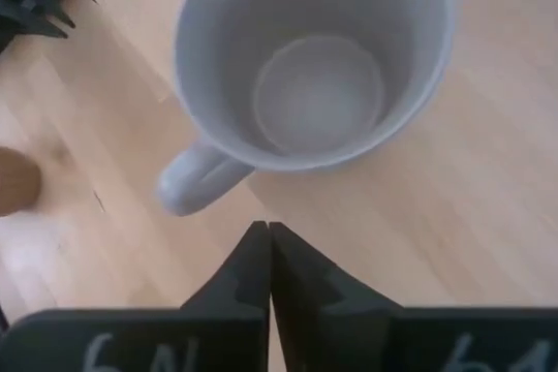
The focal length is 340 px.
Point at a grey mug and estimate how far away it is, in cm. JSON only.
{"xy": [309, 73], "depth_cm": 20.2}
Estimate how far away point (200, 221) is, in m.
0.386
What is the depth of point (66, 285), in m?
0.439
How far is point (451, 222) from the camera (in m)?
0.309
